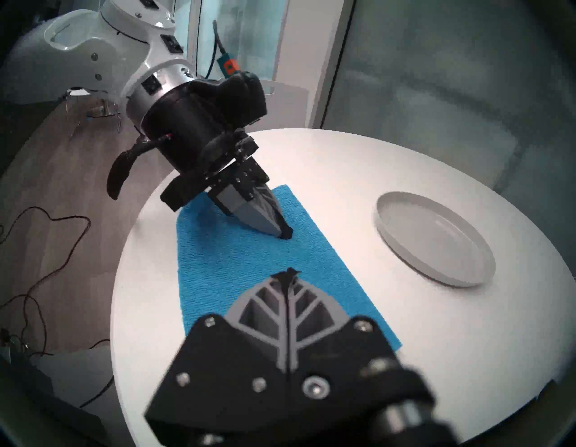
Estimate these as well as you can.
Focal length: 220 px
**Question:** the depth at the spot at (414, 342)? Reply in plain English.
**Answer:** Measured from the camera, the spot at (414, 342) is 0.171 m away.

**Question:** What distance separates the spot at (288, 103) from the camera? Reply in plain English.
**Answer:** In camera coordinates, the spot at (288, 103) has a depth of 1.008 m.

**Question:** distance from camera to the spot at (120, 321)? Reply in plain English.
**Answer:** The spot at (120, 321) sits 0.142 m from the camera.

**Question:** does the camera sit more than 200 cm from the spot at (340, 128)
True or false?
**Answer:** False

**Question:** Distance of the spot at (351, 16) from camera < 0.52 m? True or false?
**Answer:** False

